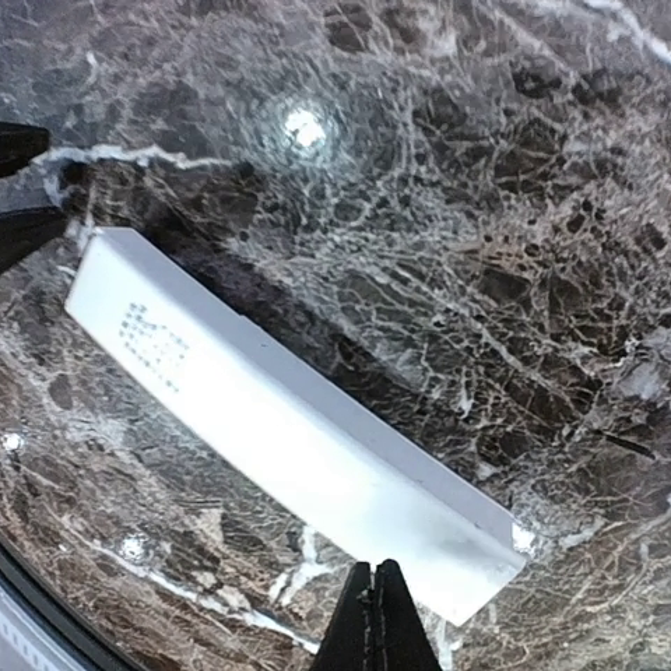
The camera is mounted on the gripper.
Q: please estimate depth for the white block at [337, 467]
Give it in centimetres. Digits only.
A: 11.4
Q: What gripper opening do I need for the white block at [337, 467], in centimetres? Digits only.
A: 3.4
